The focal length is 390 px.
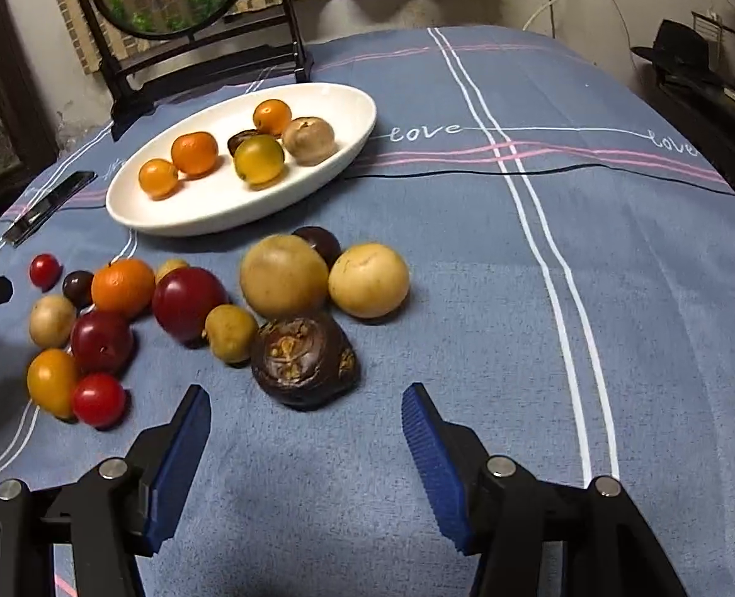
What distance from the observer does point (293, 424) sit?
159mm

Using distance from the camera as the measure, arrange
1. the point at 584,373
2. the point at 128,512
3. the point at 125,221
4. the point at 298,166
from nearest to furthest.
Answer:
the point at 128,512 < the point at 584,373 < the point at 125,221 < the point at 298,166

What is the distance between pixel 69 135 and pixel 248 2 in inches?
41.76

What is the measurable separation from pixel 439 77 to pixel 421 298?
1.109 feet

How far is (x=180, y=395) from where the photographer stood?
6.82 inches

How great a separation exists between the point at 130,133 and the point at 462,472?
65.6 cm

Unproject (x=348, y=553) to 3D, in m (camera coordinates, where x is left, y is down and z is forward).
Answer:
(0.003, 0.092, 0.118)

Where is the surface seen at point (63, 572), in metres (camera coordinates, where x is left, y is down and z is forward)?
(0.127, 0.125, 0.098)

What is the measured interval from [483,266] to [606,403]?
9.8 centimetres

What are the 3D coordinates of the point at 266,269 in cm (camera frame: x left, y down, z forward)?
(4.8, -1.4, 17.8)

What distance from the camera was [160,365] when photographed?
7.42 inches

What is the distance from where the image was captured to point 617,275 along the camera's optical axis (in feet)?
0.602

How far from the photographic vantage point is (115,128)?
1.689 feet

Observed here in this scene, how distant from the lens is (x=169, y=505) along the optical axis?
69mm

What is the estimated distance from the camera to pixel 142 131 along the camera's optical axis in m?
0.485

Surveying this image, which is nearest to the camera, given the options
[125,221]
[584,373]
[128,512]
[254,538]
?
[128,512]

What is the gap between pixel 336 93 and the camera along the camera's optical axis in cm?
35.3

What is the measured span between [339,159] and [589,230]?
0.169 meters

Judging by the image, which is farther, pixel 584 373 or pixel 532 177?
pixel 532 177

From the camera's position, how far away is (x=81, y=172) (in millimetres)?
423

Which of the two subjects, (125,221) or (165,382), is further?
(125,221)

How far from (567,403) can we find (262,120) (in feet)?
1.111

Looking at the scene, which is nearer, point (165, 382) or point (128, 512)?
point (128, 512)
